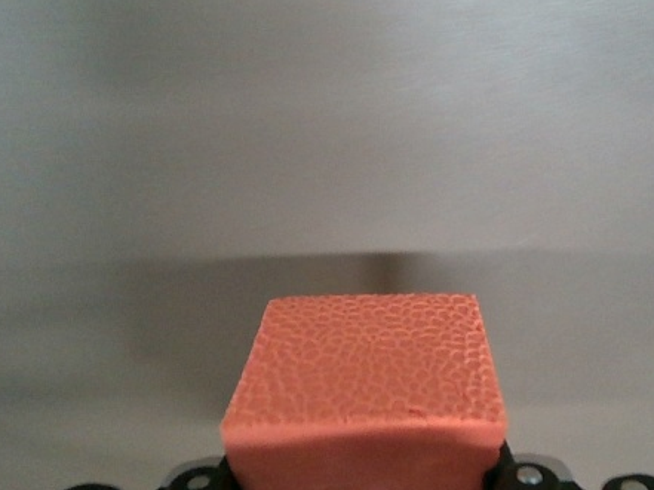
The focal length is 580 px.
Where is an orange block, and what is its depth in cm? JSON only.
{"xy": [365, 425], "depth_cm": 12.3}
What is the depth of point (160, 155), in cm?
19.1
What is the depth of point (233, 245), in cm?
20.3
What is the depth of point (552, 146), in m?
0.204
